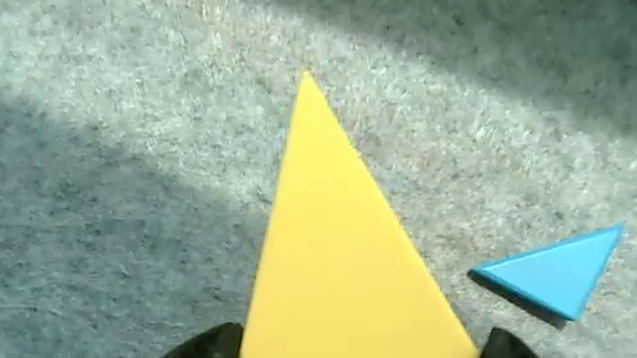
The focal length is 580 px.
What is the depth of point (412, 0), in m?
0.20
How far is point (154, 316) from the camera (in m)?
0.20
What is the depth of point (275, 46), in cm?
19.9
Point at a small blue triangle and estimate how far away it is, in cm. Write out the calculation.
Position in the image: (555, 275)
Opposite edges: (547, 247), (568, 319)
Span in the image = √((568 - 547)² + (319 - 247)²) = 75 px
True span ≈ 2.3 cm
Depth = focal length × true span / span in the image = 580 × 2.3 / 75 = 17.8 cm
